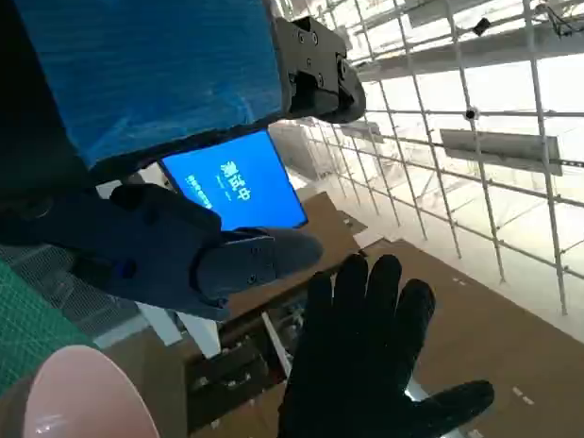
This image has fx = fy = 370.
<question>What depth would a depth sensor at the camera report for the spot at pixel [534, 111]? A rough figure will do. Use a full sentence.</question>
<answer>In camera coordinates, the spot at pixel [534, 111] has a depth of 2.8 metres.</answer>
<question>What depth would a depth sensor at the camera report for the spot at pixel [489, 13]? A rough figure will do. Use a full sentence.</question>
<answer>In camera coordinates, the spot at pixel [489, 13] has a depth of 2.7 metres.</answer>
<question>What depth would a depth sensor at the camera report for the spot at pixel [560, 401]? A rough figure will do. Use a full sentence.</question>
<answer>In camera coordinates, the spot at pixel [560, 401] has a depth of 2.2 metres.</answer>
